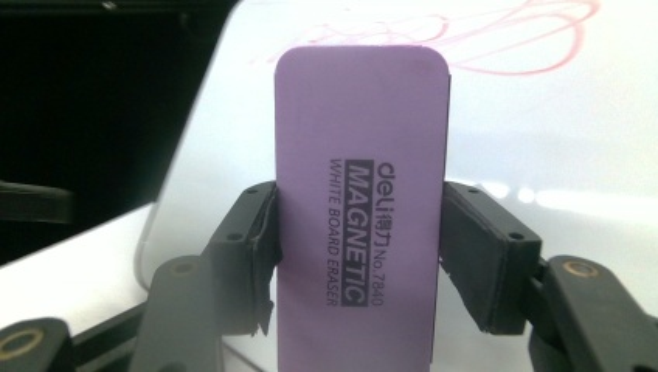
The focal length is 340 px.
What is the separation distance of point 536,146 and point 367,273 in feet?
0.40

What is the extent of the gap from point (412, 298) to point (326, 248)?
0.084 ft

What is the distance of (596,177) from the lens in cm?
14.2

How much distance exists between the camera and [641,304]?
0.12 meters

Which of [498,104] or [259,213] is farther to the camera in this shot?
[498,104]

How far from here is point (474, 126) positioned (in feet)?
0.58

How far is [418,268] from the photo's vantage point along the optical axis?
0.288 ft

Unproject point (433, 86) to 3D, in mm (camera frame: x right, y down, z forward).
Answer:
(27, -25, 85)

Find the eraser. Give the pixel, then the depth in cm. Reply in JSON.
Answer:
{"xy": [360, 192], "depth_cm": 8.8}

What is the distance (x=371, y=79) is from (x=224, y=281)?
5.9cm

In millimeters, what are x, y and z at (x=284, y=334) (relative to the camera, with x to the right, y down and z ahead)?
(-12, 40, 91)

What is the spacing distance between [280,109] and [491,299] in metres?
0.07

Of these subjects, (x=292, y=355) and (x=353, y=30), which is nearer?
(x=292, y=355)

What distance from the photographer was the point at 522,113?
0.17 meters

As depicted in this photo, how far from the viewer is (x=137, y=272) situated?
0.963ft

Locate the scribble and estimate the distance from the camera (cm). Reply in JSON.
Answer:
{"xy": [497, 39], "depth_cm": 18.6}

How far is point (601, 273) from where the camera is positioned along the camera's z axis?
62 mm

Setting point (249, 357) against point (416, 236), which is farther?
point (249, 357)

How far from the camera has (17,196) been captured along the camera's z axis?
0.22 m
